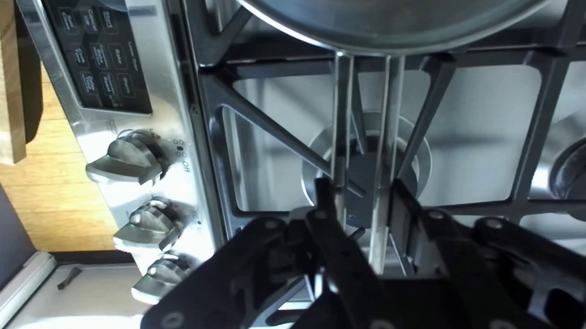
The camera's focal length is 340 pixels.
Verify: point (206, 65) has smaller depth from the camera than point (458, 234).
no
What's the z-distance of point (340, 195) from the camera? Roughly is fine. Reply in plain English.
Around 16 centimetres.
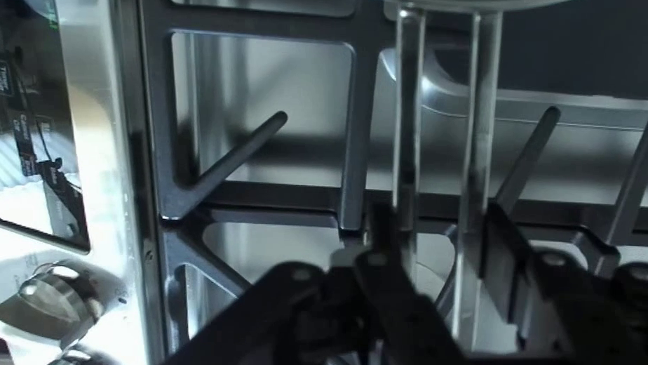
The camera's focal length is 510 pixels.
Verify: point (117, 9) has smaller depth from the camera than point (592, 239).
yes
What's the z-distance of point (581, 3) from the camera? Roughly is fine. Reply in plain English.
Around 27 centimetres.
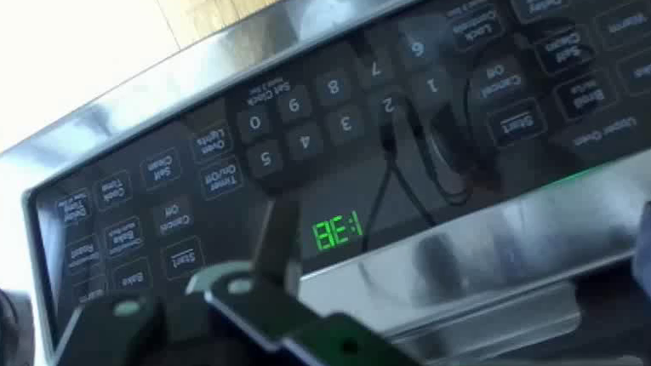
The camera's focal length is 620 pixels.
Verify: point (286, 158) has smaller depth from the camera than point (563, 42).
no
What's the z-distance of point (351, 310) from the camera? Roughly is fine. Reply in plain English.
Around 24 centimetres.
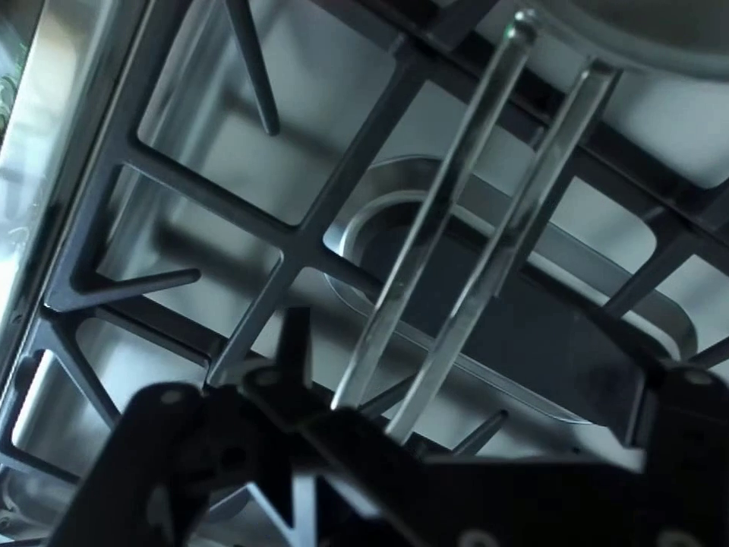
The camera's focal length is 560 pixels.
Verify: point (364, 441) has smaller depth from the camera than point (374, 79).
yes
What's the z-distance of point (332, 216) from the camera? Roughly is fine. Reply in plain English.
Around 27 centimetres.
